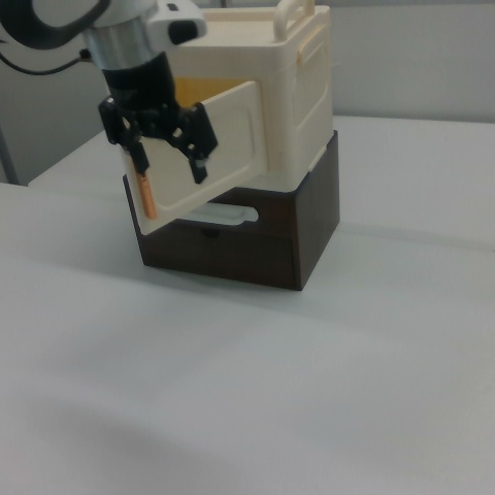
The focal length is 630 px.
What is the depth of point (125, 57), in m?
0.657
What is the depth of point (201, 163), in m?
0.760
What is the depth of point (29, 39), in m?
0.573
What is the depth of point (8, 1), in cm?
54.8
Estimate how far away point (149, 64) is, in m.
0.689
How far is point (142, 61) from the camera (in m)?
0.677
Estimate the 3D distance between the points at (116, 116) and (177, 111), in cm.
9.8
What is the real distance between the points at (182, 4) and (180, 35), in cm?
4.6
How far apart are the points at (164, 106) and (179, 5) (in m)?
0.110
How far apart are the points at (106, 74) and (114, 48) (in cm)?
4.9
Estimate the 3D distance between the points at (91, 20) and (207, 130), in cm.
18.8
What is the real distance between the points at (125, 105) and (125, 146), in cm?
9.7
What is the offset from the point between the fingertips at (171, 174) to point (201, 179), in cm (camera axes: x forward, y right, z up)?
-2.8, 3.9, -1.0
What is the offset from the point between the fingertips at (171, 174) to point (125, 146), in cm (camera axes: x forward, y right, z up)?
-1.2, -5.8, 3.4
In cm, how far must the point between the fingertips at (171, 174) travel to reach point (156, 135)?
6.9
